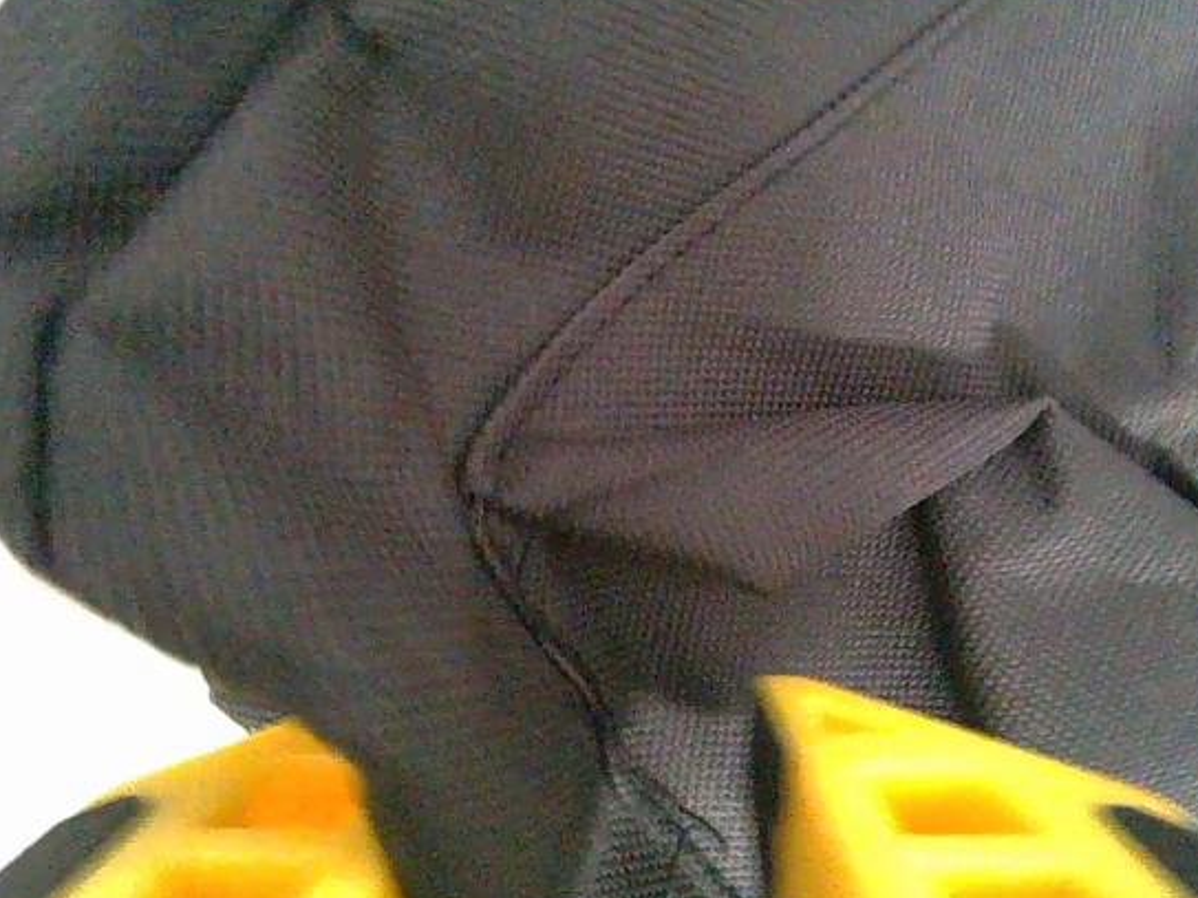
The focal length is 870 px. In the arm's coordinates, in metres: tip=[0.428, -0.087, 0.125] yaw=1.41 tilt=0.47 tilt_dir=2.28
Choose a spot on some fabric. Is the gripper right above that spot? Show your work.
Fabric: pixel (515, 305)
Going straight down, the gripper lands at: (612, 700)
Gap right in the image ≈ -0.008 m
Gap up in the image ≈ 0.044 m
Image right, in the arm's axes = (cos(yaw), sin(yaw)) = (cos(1.41), sin(1.41)) = (0.160, 0.987)
Image up, in the arm's axes = (-sin(yaw), cos(yaw)) = (-0.987, 0.160)
Move = gap right × image right + gap up × image up = -0.008 × (0.160, 0.987) + 0.044 × (-0.987, 0.160) = (-0.045, -0.001) m
Goal = tip + move = (0.428, -0.087) + (-0.045, -0.001) = (0.383, -0.088) m
Length of the move = √((-0.045)² + (-0.001)²) = 0.045 m
Lined up (within 0.02 m)? 0.045 ≥ 0.02, so no
